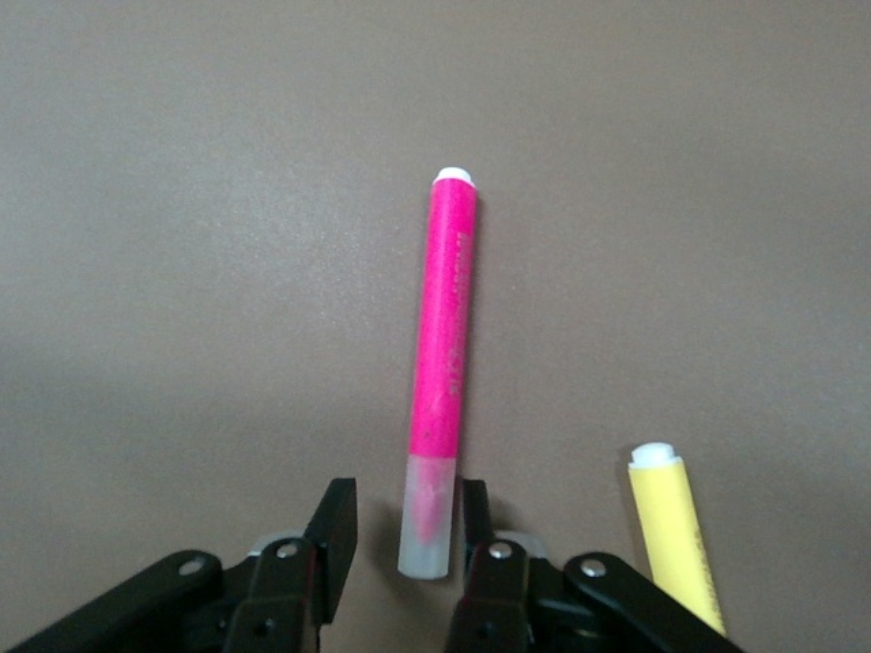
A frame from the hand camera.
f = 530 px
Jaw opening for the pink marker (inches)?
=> 0.6 inches
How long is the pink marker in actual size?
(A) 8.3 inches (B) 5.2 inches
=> B
